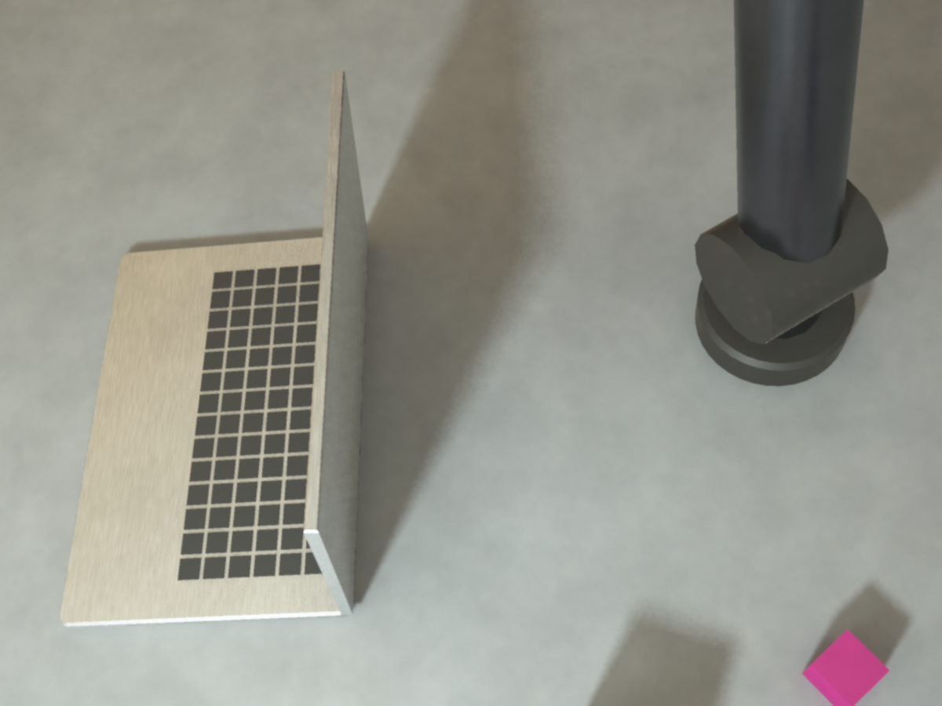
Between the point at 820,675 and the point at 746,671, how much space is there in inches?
2.09

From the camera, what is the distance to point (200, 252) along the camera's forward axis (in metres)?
0.871

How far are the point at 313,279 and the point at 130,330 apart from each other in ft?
0.520

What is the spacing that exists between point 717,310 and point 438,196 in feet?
0.875

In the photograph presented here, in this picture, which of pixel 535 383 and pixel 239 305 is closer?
pixel 535 383

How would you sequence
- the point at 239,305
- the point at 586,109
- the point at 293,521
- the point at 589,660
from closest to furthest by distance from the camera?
the point at 589,660, the point at 293,521, the point at 239,305, the point at 586,109

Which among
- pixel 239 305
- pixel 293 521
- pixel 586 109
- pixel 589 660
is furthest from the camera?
pixel 586 109

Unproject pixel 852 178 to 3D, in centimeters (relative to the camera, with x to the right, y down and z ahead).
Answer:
(31.6, -14.5, 83.7)

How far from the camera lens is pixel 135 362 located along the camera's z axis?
0.829 metres

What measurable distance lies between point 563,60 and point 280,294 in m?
0.341

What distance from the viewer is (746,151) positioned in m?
0.609

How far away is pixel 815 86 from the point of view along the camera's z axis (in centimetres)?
54.7

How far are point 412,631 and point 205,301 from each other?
32.9cm

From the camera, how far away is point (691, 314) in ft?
2.623

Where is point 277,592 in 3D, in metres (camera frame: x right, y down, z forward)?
(-0.139, 0.172, 0.727)

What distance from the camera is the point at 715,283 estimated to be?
0.720m

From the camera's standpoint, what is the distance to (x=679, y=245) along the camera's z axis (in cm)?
82.9

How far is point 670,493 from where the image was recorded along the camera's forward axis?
0.736 m

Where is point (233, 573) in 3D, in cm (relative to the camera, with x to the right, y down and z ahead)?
(-17.3, 16.1, 73.6)

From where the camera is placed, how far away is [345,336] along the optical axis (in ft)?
2.236

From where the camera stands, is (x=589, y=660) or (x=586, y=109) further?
(x=586, y=109)

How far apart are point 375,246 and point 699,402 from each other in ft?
0.992

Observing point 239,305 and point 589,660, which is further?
point 239,305
